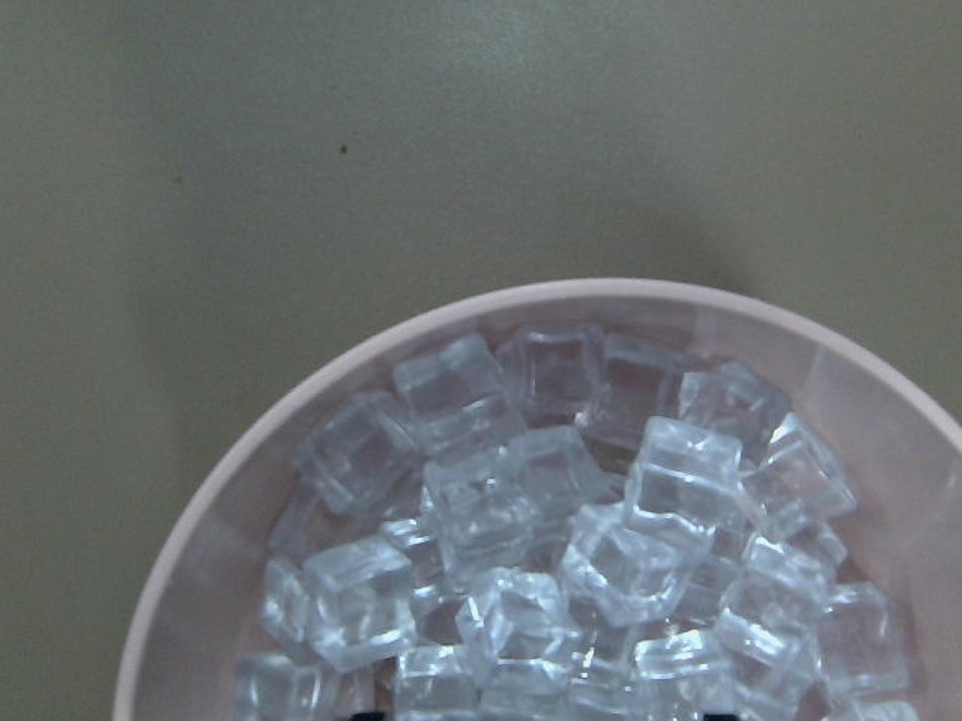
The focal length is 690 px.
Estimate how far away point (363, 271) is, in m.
0.231
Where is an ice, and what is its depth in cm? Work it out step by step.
Location: (358, 582)
Edge pixels: (355, 542), (364, 664)
Apparent size = √((364 − 355)² + (664 − 542)²) = 122 px
True size ≈ 3.0 cm
Distance = focal length × true size ÷ apparent size = 690 × 3.0 ÷ 122 = 17.0 cm
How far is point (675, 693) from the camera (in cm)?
17.9
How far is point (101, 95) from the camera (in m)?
0.225
